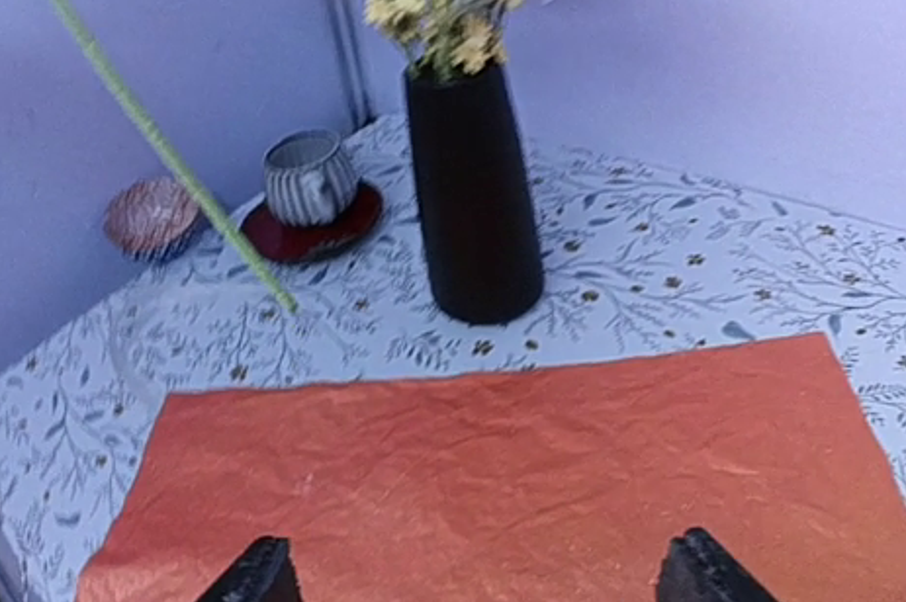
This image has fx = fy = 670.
[request] closer to the fingers: the orange sheet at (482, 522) or the tall black vase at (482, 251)
[reply] The orange sheet.
